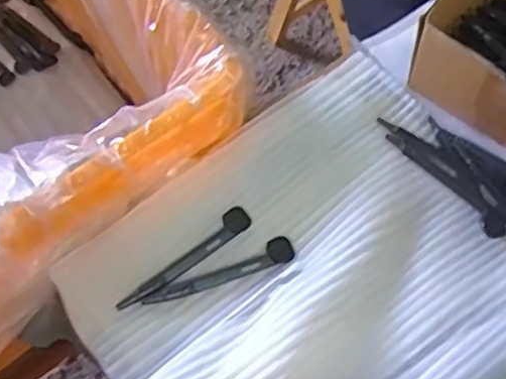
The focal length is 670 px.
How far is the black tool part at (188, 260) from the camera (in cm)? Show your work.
Opposite edges: (119, 310), (244, 209)
Physical size ≈ 10.0 cm
Size in the image = √((244 − 119)² + (310 − 209)²) = 161 px
Distance = focal length × physical size ÷ size in the image = 670 × 10.0 ÷ 161 = 41.6 cm
